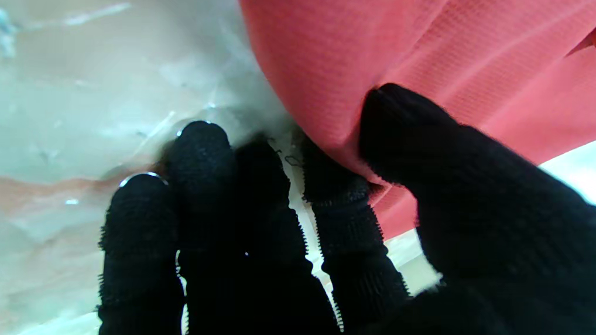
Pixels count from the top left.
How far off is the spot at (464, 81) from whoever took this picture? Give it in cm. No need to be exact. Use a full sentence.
From the viewpoint of this photo, the spot at (464, 81) is 12 cm away.
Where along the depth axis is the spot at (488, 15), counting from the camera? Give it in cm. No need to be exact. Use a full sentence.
Looking through the camera, the spot at (488, 15) is about 10 cm away.
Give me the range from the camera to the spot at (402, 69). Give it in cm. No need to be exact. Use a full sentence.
The range from the camera to the spot at (402, 69) is 10 cm.
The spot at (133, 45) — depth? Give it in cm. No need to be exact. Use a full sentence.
The spot at (133, 45) lies at roughly 7 cm from the camera.
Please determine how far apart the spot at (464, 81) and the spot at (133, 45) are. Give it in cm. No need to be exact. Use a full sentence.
The direct distance between the spot at (464, 81) and the spot at (133, 45) works out to 11 cm.
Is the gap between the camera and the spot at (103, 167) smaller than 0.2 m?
Yes.
